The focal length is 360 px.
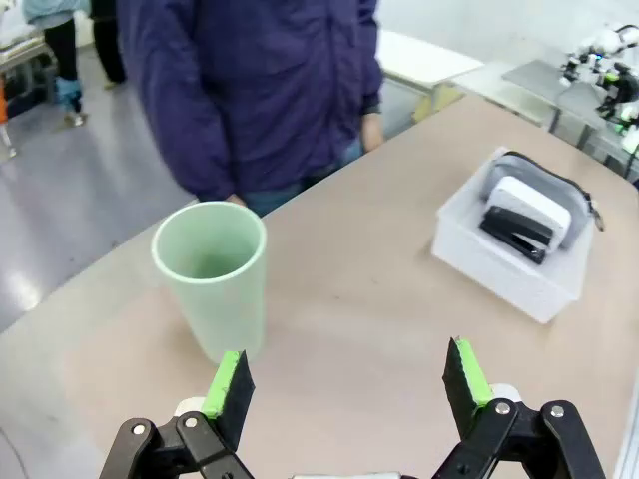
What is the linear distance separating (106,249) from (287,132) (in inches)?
53.09

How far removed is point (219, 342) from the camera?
311mm

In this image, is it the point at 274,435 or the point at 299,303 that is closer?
the point at 274,435

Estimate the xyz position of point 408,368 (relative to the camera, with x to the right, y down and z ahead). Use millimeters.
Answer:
(97, 135, 372)

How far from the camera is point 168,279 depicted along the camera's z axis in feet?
0.808

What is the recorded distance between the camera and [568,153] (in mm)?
796

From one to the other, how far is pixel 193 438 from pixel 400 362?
32.2cm

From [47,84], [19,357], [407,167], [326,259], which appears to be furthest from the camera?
[47,84]

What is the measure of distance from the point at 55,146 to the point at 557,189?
2.962 m

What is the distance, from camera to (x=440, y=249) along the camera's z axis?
48.1 cm

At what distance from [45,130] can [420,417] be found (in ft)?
11.003

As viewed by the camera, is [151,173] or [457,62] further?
[151,173]

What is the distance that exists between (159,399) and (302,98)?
1.554 ft

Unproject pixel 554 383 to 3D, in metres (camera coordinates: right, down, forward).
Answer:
(0.290, 0.171, 0.358)

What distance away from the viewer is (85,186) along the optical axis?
5.967 feet

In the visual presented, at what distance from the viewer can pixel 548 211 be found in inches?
18.60

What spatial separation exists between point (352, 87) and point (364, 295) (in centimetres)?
37.9

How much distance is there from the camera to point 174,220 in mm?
279

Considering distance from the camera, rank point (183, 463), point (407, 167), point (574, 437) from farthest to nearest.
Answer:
point (407, 167)
point (183, 463)
point (574, 437)

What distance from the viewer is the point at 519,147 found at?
2.529ft

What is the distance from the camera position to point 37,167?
6.427ft

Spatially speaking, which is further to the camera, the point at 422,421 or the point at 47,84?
the point at 47,84

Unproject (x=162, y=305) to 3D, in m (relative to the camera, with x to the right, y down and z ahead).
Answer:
(-0.189, 0.073, 0.402)
